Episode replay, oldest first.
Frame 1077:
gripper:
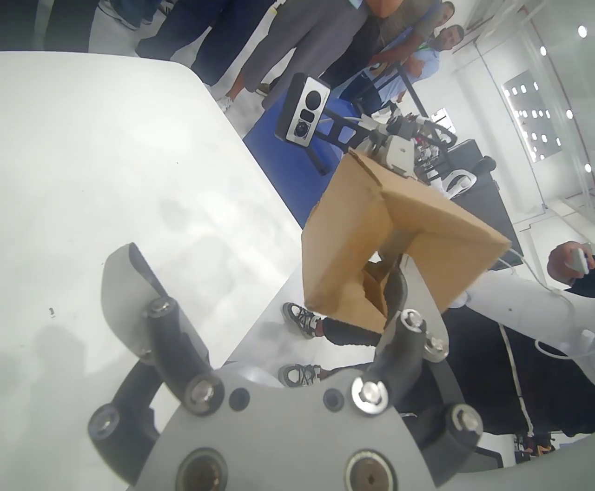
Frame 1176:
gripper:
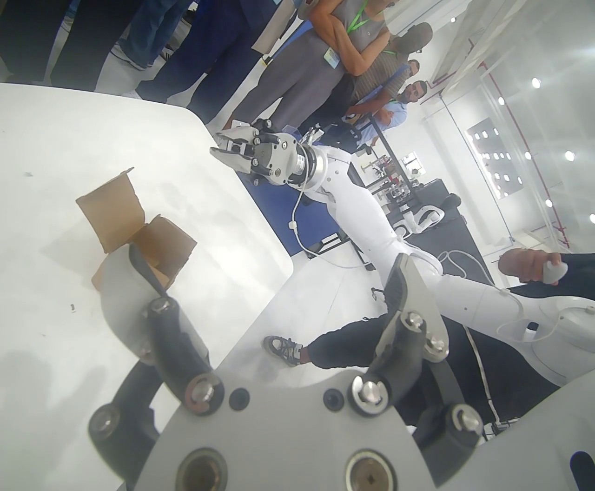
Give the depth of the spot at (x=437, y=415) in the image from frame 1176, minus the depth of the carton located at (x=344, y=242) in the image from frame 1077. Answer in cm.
-4.7 cm.
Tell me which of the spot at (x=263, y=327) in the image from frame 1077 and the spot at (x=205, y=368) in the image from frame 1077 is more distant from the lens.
The spot at (x=263, y=327) in the image from frame 1077.
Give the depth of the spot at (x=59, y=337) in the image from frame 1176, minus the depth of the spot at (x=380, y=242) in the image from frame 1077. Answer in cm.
14.3 cm.
